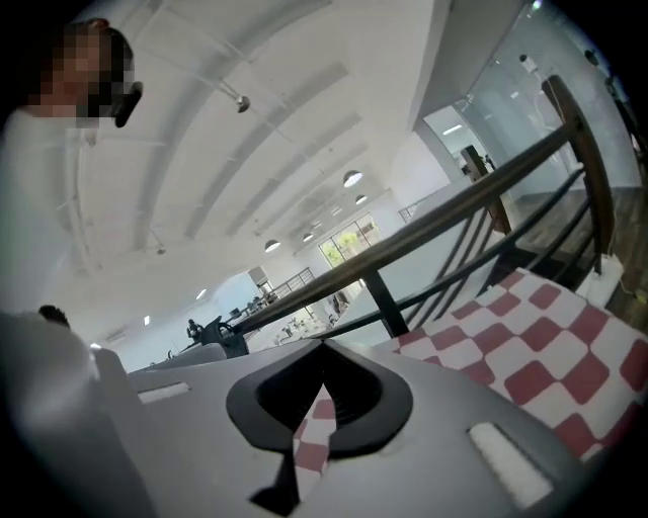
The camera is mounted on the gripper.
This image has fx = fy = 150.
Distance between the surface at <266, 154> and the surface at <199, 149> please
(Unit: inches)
Roughly 51.4 in.
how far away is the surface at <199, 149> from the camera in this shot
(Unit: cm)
I'd say 171.3 cm.
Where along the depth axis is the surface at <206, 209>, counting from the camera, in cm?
293.8 cm, roughly.
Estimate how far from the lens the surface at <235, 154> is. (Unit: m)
Depth: 2.313 m.
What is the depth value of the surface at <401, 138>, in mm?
That's 2290 mm.
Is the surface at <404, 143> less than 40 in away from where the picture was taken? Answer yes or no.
No
